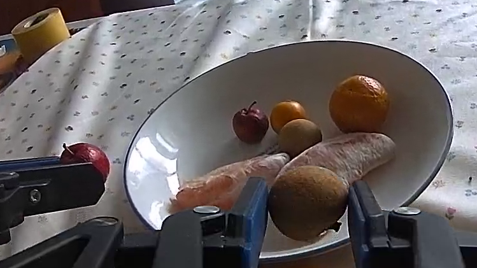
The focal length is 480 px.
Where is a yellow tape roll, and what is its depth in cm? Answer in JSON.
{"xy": [41, 32], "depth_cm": 56.5}
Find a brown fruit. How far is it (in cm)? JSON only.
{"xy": [301, 137], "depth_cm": 29.6}
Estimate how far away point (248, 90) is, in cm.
36.1
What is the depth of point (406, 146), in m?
0.28
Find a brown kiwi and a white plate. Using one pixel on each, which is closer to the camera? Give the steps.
Brown kiwi: at (307, 202), depth: about 12.9 cm
White plate: at (183, 134), depth: about 33.1 cm
Comparison: 12.9 < 33.1
Answer: brown kiwi
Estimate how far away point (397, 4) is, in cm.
50.0
